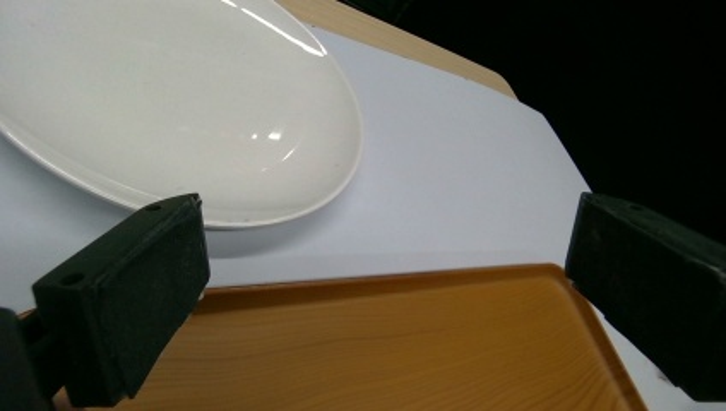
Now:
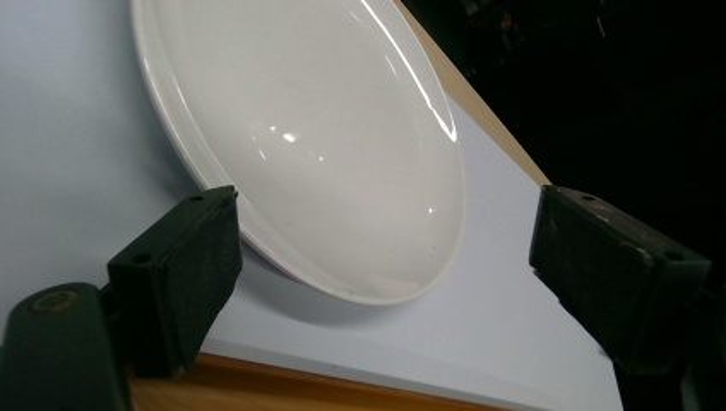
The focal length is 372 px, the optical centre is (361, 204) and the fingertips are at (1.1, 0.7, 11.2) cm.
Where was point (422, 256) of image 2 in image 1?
[325, 174]
